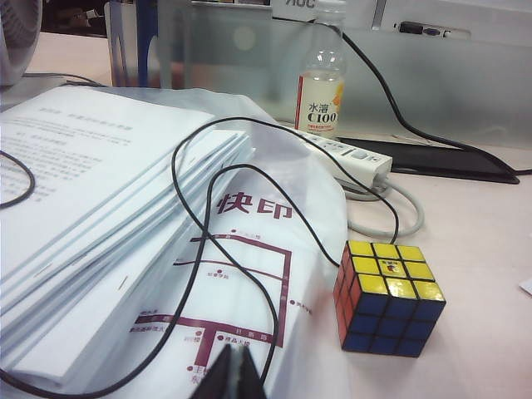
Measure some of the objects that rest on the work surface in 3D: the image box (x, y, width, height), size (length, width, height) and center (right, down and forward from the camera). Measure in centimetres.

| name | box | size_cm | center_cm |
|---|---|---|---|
| rubik's cube | [333, 241, 113, 116] | [5.7, 5.2, 5.8] | [8.3, 7.4, 27.6] |

